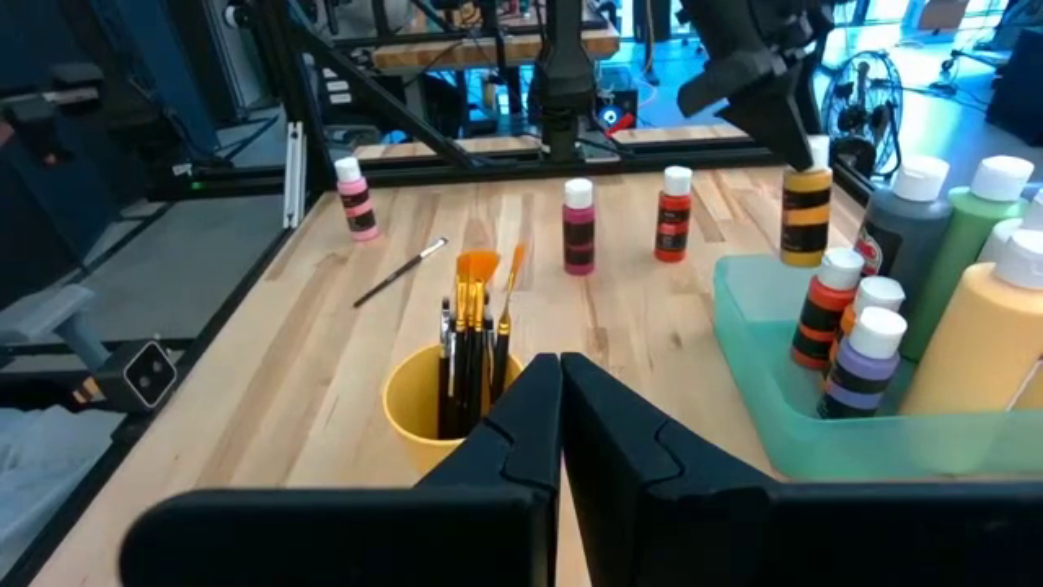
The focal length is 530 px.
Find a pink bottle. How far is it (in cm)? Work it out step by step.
Pixel: (352, 188)
Endpoints: (343, 158), (368, 239)
Size in the image = sqrt((368 - 343)^2 + (239 - 158)^2) = 85 px
Physical size: about 10.1 cm
Depth = focal length * physical size / size in the image = 530 * 10.1 / 85 = 63.0 cm
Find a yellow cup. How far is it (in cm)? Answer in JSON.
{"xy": [411, 388], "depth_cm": 32.2}
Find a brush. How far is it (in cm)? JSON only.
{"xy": [501, 351], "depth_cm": 31.6}
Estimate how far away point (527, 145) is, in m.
0.863
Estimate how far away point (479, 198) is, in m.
0.738
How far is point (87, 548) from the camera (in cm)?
34.2
